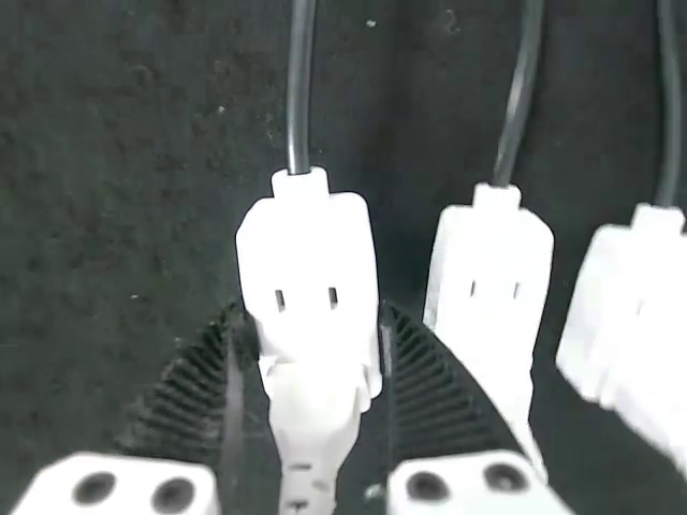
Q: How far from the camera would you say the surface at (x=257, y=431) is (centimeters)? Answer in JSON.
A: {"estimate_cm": 17.1}
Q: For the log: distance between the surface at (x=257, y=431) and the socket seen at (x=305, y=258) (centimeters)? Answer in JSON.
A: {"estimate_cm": 8.6}
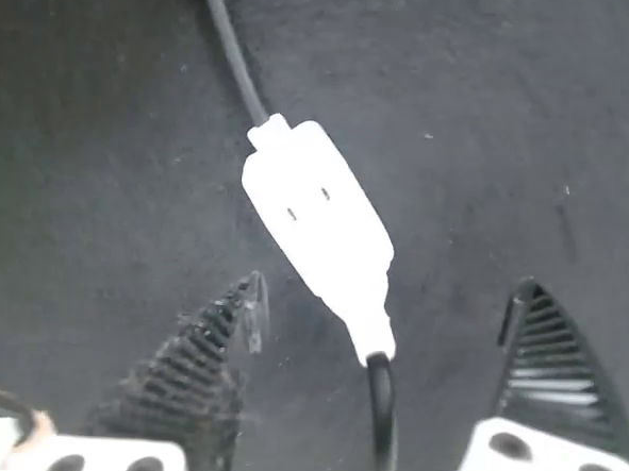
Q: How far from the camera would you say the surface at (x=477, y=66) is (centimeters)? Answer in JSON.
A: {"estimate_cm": 14.7}
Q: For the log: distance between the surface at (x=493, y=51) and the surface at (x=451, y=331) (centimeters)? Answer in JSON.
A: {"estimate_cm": 10.0}
